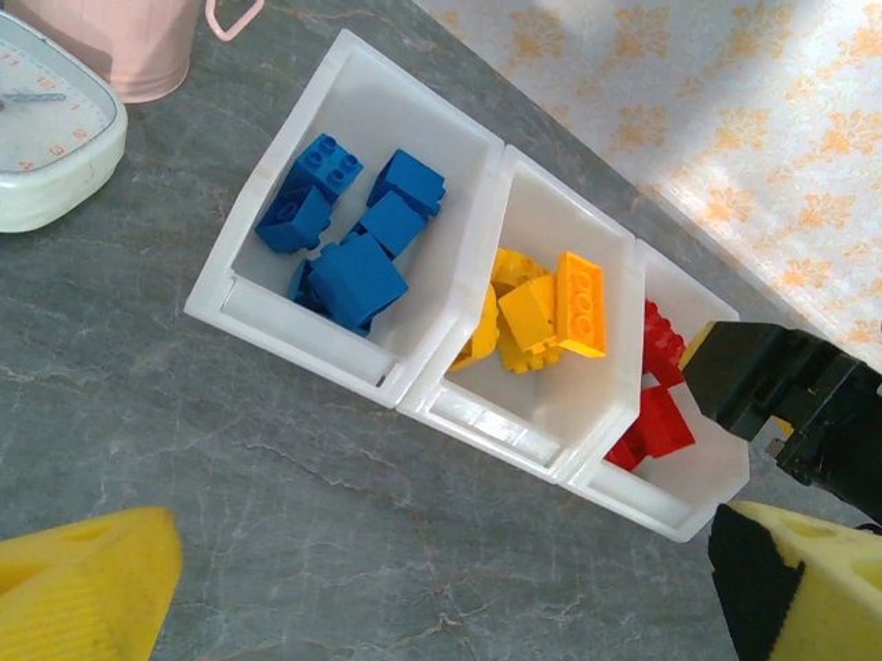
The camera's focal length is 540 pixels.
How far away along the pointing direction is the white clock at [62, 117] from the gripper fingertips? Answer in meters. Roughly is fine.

That'd be 0.20 m.

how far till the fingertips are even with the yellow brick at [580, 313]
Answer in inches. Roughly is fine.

9 in from the fingertips.

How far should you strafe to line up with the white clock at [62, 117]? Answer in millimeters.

Looks like 180 mm to the left.

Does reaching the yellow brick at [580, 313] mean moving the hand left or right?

Confirmed: right.

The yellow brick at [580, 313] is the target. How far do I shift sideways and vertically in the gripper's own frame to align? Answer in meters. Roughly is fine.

Move 0.09 m to the right and 0.06 m down.

